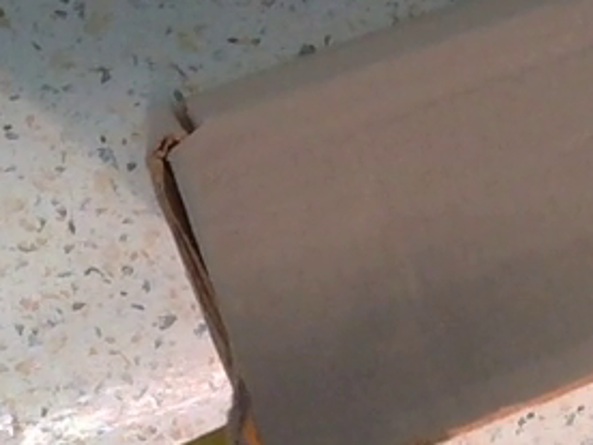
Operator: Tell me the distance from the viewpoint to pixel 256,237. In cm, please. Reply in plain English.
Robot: Measured from the camera, pixel 256,237 is 7.6 cm away.
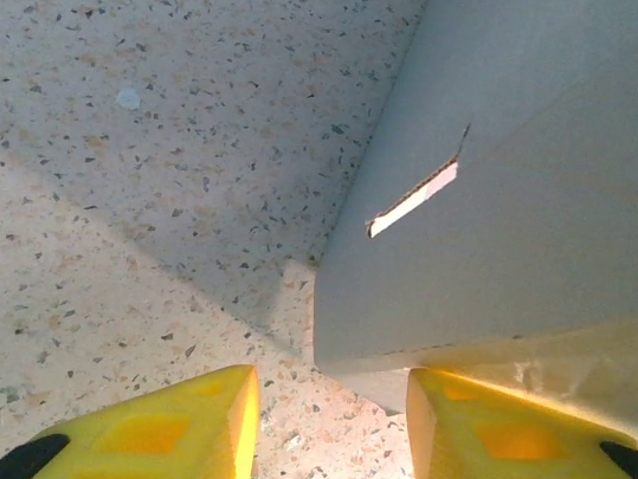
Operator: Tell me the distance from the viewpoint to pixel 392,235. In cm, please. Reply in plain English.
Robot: Measured from the camera, pixel 392,235 is 11.3 cm away.
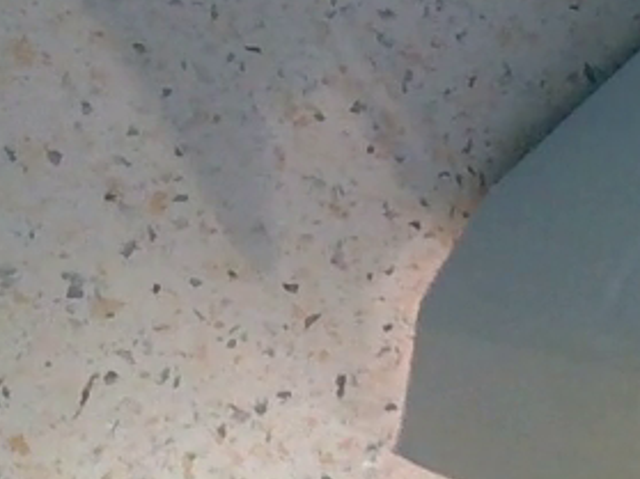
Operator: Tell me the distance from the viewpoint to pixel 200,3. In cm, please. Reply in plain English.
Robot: Measured from the camera, pixel 200,3 is 15.8 cm away.
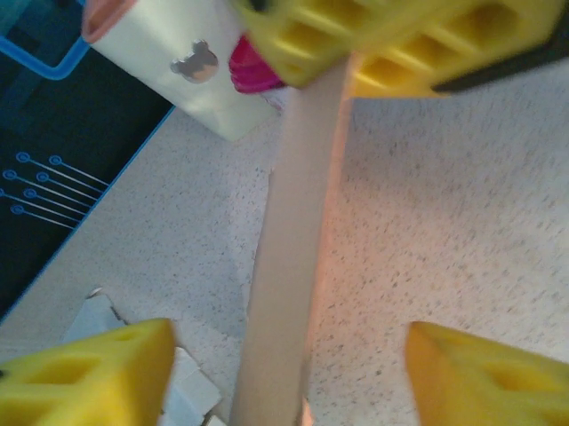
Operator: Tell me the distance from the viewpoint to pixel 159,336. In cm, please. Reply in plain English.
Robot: Measured from the camera, pixel 159,336 is 8.4 cm away.
